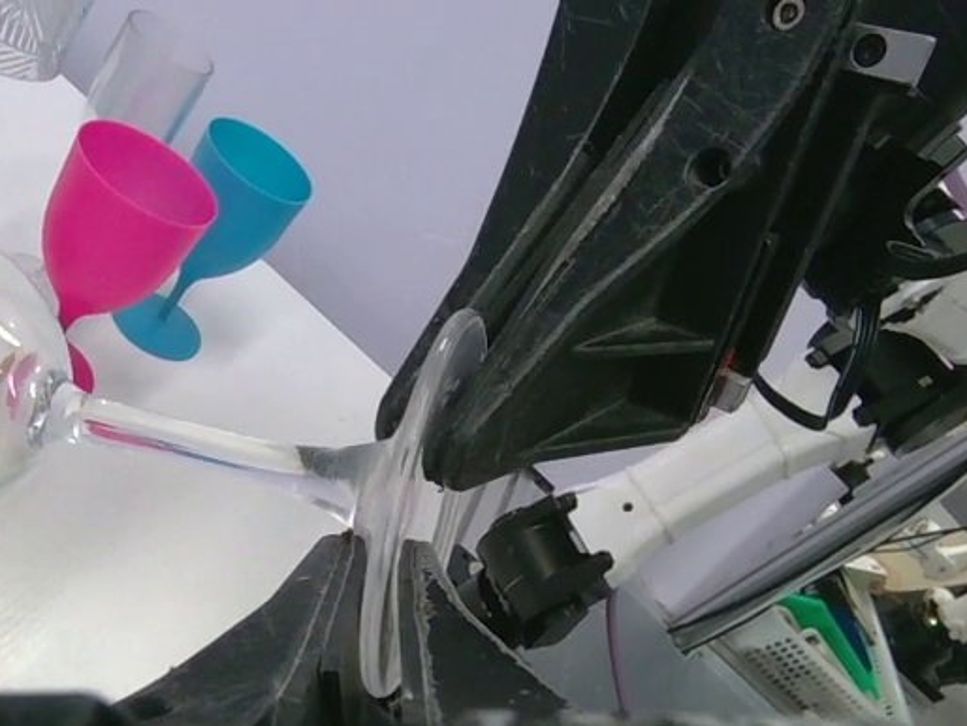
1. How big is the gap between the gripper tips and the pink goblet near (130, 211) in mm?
342
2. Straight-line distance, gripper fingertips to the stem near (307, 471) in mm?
20
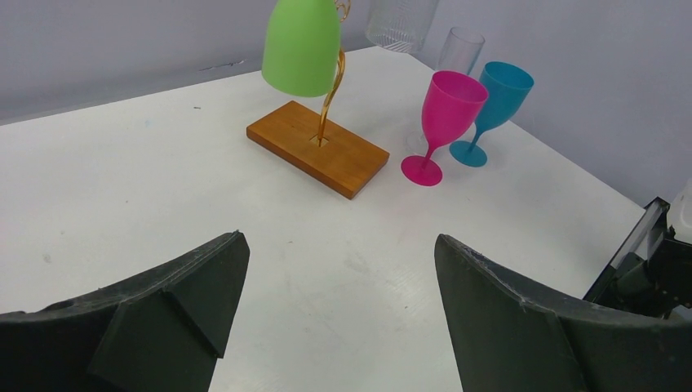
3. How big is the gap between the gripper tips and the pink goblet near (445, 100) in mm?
384
